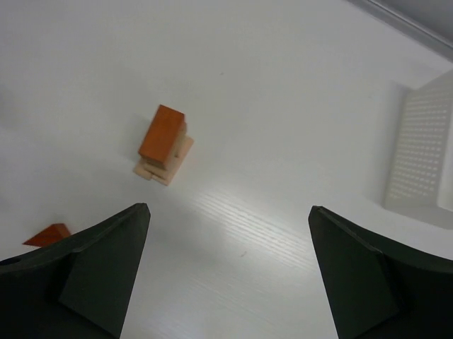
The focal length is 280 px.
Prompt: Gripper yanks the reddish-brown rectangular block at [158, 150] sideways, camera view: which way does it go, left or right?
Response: Right.

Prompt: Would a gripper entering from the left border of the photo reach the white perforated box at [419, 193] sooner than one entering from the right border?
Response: No.

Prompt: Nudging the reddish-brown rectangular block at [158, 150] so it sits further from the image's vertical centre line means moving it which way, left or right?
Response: Left.

